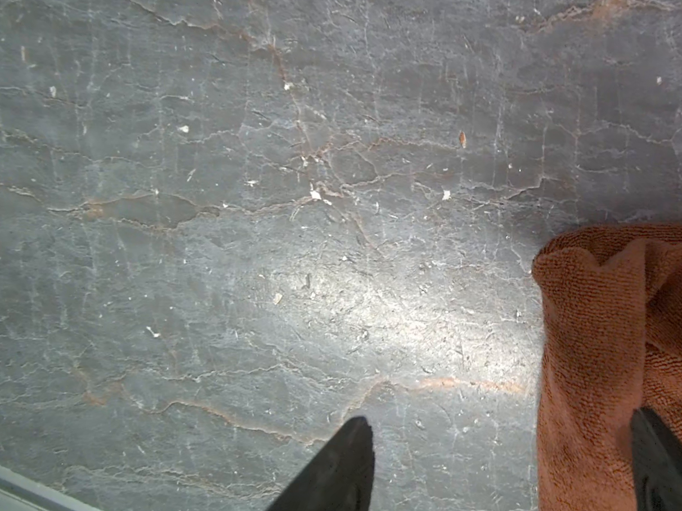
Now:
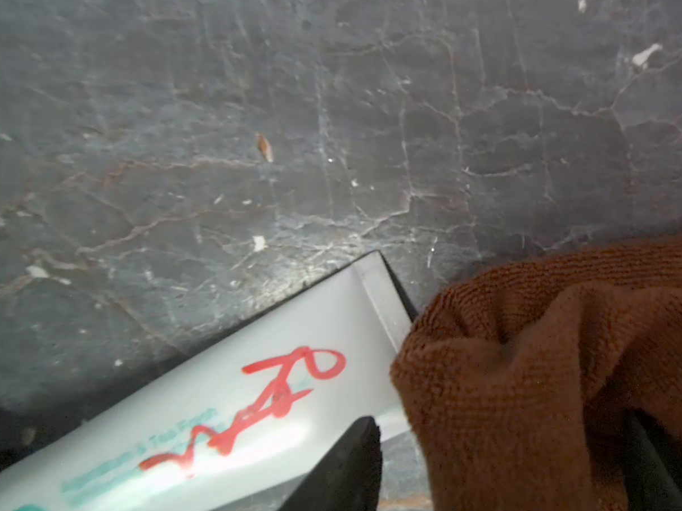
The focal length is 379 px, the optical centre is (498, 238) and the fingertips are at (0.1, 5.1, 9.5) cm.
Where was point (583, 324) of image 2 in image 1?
[646, 255]
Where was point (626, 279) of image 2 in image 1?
[671, 239]
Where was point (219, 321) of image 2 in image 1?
[411, 240]
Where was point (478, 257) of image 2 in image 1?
[576, 221]
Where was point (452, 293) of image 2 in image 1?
[562, 237]
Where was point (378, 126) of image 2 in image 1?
[530, 135]
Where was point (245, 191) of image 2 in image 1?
[445, 163]
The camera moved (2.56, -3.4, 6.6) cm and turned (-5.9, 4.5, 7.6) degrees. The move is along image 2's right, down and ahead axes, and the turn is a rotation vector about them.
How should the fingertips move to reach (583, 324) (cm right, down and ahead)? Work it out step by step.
In image 1: (646, 255)
Lens distortion: small
With the camera's turn undone = (646, 255) rotated by (5.9, -4.5, -7.6) degrees = (611, 199)
Shift in y = 199 - 324 = -125 px
Pixels from centre = 199 - 238 = -39 px
Depth = (focal length * move down - pixels from centre * move ahead) / shift = (379 * (-3.4) - (-39) * 6.6) / (-125) = (-1288.6 - (-257.4)) / (-125) = -1031.2 / (-125) = 8.2 cm
Right of the camera ≈ 1.8 cm
Down from the camera ≈ 1.7 cm
From the fingertips = (right, down, depth) - fingertips = (1.8, 1.7, 8.2) - (0.1, 5.1, 9.5) = (1.7, -3.4, -1.3) cm
Would closing now pinch that exact spot? no
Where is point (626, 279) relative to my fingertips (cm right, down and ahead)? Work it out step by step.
In image 1: (671, 239)
Lens distortion: small
With the camera's turn undone = (671, 239) rotated by (5.9, -4.5, -7.6) degrees = (634, 180)
Shift in y = 180 - 279 = -99 px
Pixels from centre = 180 - 238 = -58 px
Depth = (focal length * move down - pixels from centre * move ahead) / shift = (379 * (-3.4) - (-58) * 6.6) / (-99) = (-1288.6 - (-382.8)) / (-99) = -905.8 / (-99) = 9.1 cm
Right of the camera = (x - centre x) * depth / focal length = (626 - 498) * 9.1 / 379 = 3.1 cm
Down from the camera = (y - centre y) * depth / focal length = (279 - 238) * 9.1 / 379 = 1.0 cm
From the fingertips = (right, down, depth) - fingertips = (3.1, 1.0, 9.1) - (0.1, 5.1, 9.5) = (3.0, -4.1, -0.4) cm
Would closing now pinch that exact spot? no
